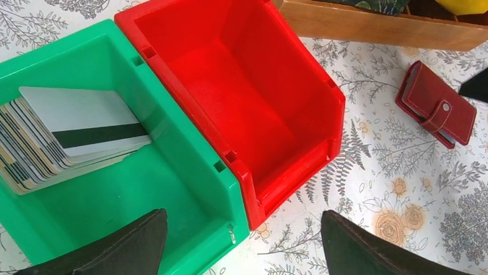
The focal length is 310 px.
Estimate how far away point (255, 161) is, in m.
0.301
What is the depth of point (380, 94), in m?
0.389
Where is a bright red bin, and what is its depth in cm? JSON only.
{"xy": [257, 94], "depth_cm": 31.9}
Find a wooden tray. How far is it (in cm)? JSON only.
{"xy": [427, 28], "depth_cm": 39.1}
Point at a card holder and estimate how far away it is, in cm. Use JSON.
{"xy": [429, 100], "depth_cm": 38.6}
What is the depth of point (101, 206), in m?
0.246
